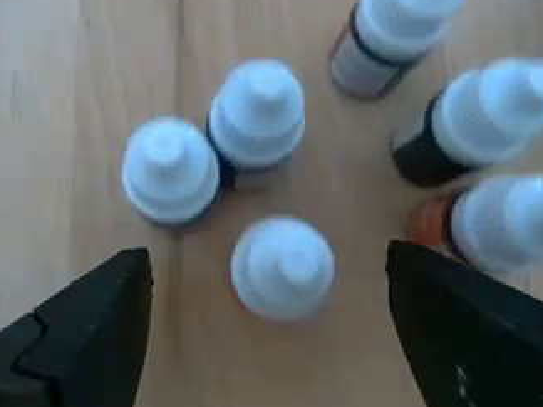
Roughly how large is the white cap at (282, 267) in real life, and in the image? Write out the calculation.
True span ≈ 1.7 cm
Endpoints: (282, 216), (282, 320)
Span in the image = 320 − 216 = 104 px
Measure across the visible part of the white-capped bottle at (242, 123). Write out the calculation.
True span ≈ 1.8 cm
Endpoints: (206, 123), (304, 123)
Span in the image = 304 − 206 = 98 px
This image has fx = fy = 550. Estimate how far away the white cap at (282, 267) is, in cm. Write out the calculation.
Distance = focal length × true span ÷ span in the image = 550 × 1.7 ÷ 104 = 9.0 cm
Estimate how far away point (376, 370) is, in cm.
12.2
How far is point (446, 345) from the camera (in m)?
0.084
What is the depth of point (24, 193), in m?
0.129
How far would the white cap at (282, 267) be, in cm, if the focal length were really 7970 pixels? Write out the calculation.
Distance = focal length × true span ÷ span in the image = 7970 × 1.7 ÷ 104 = 130.3 cm
